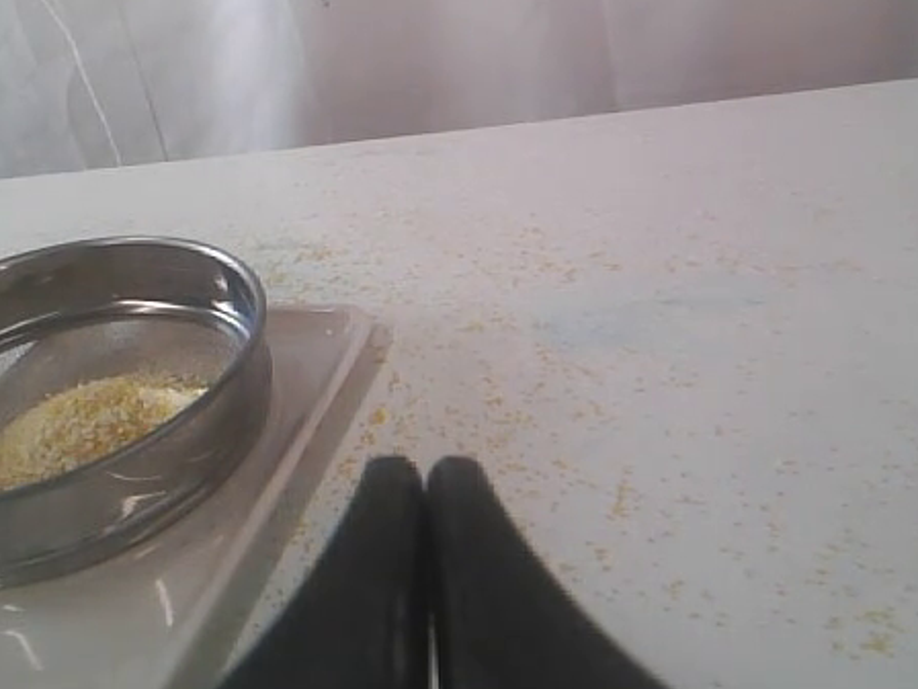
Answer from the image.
Q1. how far do my fingers have to go to hit the white tray at 52,667, each way
In millimeters, please. Roughly is fine.
A1. 121 millimetres to the left, 180 millimetres down and 184 millimetres forward.

